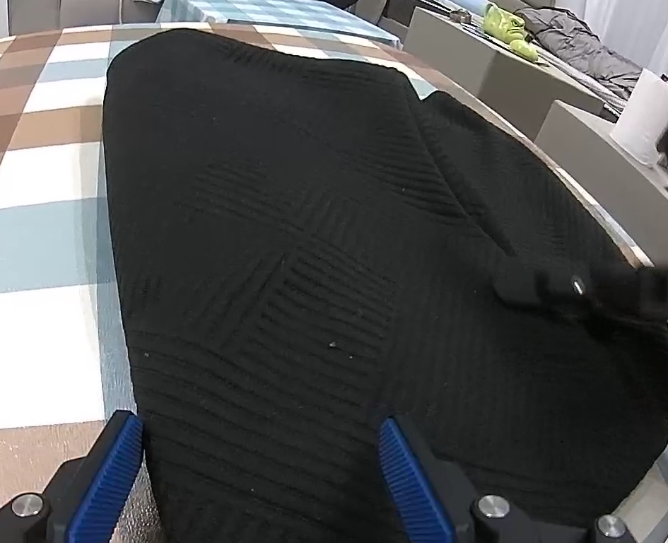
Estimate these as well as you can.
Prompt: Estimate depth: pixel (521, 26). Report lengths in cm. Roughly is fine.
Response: That's 107 centimetres.

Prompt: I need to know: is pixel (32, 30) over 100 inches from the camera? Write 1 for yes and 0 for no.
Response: 0

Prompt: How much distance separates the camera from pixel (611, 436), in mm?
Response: That's 193 millimetres.

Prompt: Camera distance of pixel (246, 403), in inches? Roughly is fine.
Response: Roughly 6 inches from the viewpoint.

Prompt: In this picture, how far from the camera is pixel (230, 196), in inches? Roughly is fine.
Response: Approximately 8 inches.

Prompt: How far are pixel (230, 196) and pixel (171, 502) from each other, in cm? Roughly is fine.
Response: They're about 15 centimetres apart.

